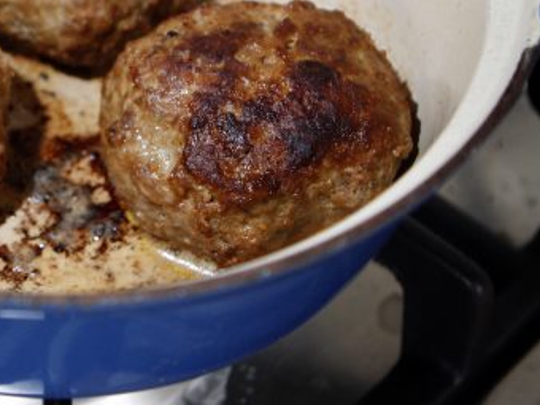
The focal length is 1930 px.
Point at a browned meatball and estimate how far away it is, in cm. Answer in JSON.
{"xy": [250, 126], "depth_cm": 48.7}
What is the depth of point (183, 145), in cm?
49.0
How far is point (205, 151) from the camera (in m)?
0.487
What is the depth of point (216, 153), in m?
0.486
